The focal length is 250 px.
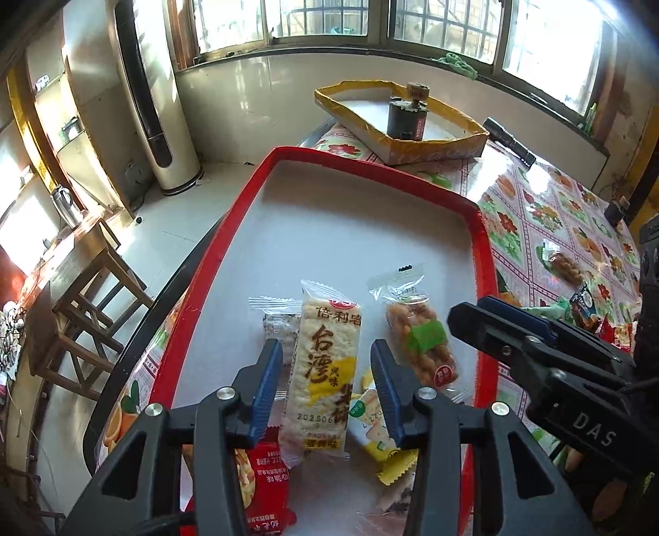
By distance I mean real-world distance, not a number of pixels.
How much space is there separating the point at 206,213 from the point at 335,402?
1601 millimetres

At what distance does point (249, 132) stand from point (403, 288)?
169.8cm

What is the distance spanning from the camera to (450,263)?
196mm

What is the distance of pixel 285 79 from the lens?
42.03 inches

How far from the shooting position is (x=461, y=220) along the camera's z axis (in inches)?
8.36

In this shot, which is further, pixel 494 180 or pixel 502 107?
pixel 502 107

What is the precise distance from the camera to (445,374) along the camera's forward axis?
141 mm

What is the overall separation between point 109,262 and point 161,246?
0.63 metres

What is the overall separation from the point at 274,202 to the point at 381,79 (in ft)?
3.87

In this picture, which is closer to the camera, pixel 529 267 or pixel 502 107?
pixel 529 267

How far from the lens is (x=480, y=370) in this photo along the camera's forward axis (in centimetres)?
15.0

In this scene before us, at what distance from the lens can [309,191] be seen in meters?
0.21

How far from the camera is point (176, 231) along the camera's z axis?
4.454 feet

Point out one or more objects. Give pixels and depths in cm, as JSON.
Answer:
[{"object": "long rice cracker pack", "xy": [325, 371], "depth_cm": 11.5}, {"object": "yellow cardboard box", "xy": [435, 150], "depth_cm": 26.7}, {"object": "red snack pack", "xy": [263, 482], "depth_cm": 9.4}, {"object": "black torch", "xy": [508, 140], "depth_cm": 40.7}, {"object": "small speckled pack", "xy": [278, 323], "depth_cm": 14.4}, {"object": "red-rimmed tray", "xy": [251, 181], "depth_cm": 18.4}]

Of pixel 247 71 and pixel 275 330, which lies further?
pixel 247 71

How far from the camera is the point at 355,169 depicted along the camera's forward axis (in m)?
0.21

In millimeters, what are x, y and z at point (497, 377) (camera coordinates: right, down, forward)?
(114, 66, 133)

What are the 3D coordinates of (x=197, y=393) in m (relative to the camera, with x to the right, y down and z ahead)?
(-0.079, 0.070, 0.130)
